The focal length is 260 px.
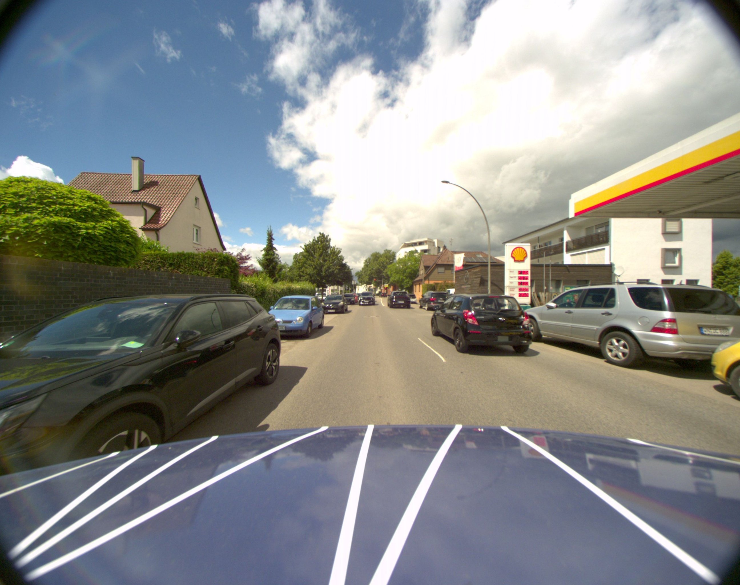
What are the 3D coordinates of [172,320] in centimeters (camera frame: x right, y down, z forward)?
(-208, 27, 271)

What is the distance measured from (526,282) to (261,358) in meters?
19.9

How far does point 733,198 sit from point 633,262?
1528 centimetres

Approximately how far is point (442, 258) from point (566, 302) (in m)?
38.8

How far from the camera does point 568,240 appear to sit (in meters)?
26.9

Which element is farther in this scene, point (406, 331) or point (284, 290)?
point (284, 290)

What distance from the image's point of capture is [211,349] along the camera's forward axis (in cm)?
303

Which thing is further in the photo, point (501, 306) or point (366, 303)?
point (366, 303)

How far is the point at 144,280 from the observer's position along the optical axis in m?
6.29

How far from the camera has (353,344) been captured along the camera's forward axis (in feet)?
27.7

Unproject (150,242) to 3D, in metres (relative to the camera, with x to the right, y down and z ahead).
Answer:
(-9.67, -2.30, 11.40)

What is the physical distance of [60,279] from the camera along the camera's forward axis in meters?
4.60

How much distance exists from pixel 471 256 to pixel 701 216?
35.7 metres

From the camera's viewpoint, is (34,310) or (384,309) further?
(384,309)

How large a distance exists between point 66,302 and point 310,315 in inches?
225

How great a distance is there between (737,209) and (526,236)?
24217 millimetres

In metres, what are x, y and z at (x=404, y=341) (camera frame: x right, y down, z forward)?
(1.11, 1.55, 8.71)

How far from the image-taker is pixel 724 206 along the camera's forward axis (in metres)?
10.4

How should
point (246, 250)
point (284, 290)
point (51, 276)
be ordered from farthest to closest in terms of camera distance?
point (284, 290) → point (246, 250) → point (51, 276)

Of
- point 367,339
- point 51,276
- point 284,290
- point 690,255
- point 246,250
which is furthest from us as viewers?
point 690,255

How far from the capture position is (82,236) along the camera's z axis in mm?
5771

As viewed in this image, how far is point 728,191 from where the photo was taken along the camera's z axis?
8852 mm

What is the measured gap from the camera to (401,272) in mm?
53745
